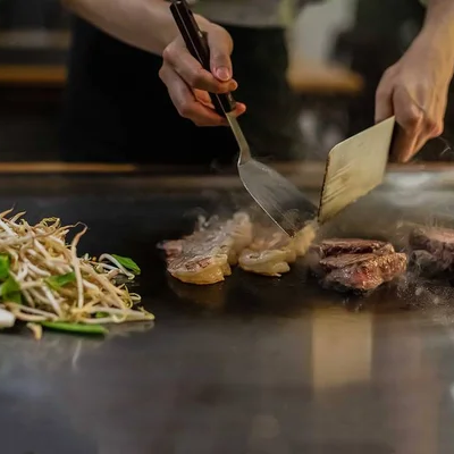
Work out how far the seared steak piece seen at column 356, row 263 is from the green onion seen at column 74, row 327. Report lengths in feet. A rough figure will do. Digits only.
1
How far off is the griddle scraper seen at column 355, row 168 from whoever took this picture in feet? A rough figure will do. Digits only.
5
